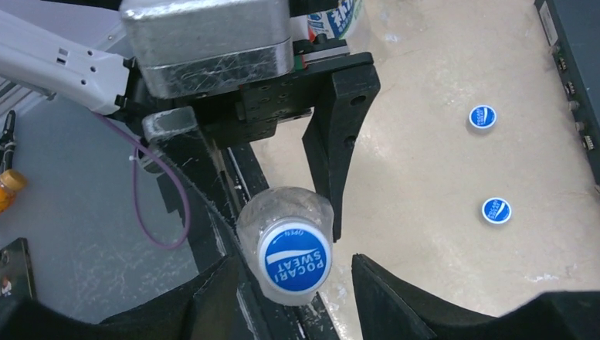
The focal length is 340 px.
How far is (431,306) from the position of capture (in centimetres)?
8.0

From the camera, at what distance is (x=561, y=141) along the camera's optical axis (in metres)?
0.368

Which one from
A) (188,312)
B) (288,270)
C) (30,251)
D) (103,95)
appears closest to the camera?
(188,312)

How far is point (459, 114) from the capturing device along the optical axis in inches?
16.23

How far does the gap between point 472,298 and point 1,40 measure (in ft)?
1.792

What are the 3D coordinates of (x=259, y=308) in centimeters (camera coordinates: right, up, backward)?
(-5.5, -18.4, -44.0)

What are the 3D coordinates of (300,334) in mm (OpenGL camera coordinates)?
(0, -208, -417)

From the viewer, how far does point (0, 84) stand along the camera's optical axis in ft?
2.408

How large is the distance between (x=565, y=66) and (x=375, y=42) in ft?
0.731

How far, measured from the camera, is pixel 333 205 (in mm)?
204

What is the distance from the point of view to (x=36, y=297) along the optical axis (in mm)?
578

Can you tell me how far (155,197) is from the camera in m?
0.537

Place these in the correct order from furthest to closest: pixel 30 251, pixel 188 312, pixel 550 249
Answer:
pixel 30 251
pixel 550 249
pixel 188 312

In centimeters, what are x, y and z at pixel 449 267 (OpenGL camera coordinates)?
(17.1, -11.2, -37.9)

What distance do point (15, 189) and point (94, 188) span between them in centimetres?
18.6

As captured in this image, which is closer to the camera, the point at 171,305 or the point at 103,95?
the point at 171,305

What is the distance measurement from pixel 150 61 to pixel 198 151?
72 millimetres

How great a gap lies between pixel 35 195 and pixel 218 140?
2.066 feet

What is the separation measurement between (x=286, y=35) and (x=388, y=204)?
354mm

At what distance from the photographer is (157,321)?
6.6 centimetres

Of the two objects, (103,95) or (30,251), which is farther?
(30,251)

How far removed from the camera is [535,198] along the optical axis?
1.199 ft

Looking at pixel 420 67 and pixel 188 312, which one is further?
pixel 420 67
